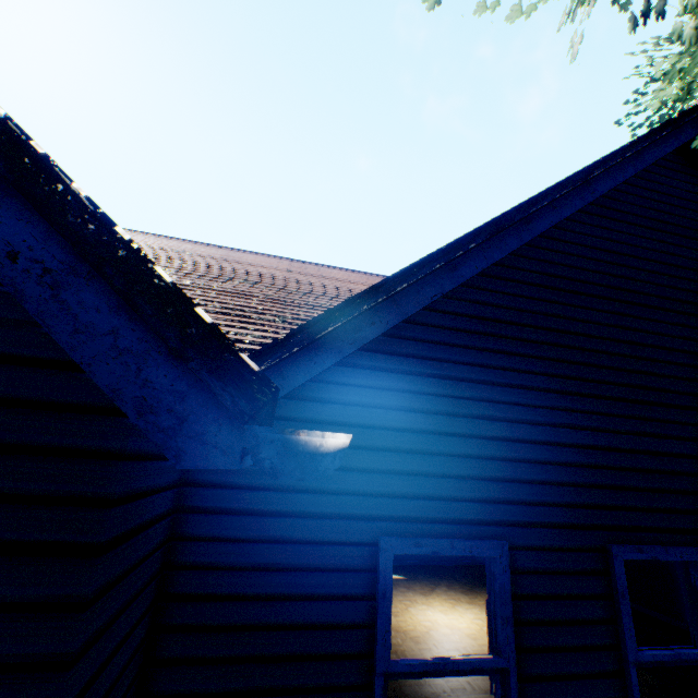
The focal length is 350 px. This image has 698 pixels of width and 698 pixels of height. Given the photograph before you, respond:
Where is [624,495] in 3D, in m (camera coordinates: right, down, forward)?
(2.46, 1.31, 3.12)

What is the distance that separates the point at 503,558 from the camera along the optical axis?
8.75 feet

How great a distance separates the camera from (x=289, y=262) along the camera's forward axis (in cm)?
845

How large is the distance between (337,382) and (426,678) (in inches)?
221

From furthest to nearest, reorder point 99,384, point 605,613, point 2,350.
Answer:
point 605,613 > point 2,350 > point 99,384

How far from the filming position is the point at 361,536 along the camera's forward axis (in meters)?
2.54

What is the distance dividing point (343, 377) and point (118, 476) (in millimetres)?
1759

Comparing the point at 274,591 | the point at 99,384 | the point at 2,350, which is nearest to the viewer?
the point at 99,384

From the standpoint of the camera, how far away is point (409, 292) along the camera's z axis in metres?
2.78

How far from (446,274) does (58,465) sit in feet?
8.88

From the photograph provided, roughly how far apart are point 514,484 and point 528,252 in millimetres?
2384

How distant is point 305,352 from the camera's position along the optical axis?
8.01 ft

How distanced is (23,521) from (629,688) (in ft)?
13.2

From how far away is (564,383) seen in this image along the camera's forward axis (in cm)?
334

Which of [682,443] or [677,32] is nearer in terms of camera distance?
[677,32]

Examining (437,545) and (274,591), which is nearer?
(274,591)

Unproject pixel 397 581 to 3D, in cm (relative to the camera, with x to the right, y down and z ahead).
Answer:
(139, 665, 997)

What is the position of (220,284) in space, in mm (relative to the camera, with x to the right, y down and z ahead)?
(-1882, -953, 5125)

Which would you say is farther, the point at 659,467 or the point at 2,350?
the point at 659,467

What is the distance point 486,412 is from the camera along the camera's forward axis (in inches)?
121

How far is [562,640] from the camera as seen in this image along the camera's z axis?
8.64ft

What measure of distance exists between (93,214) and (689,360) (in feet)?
17.3

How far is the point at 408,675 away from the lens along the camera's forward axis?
235 cm
